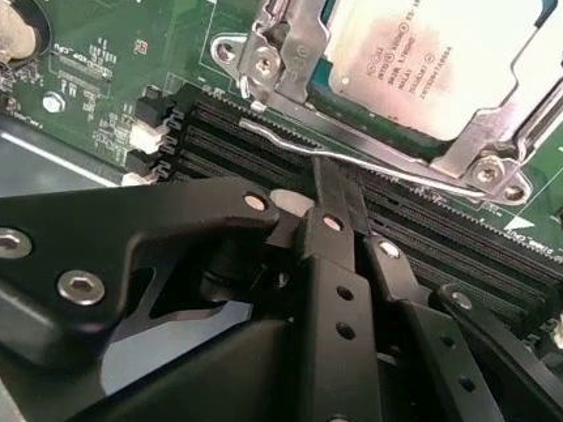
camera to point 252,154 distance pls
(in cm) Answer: It's roughly 16.7 cm from the lens.
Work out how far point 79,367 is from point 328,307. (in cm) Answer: I'd say 4.0 cm.
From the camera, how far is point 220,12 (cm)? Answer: It's roughly 14.5 cm from the lens.
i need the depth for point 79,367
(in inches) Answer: 2.9 in.
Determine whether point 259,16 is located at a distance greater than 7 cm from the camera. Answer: yes
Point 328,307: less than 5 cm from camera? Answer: no
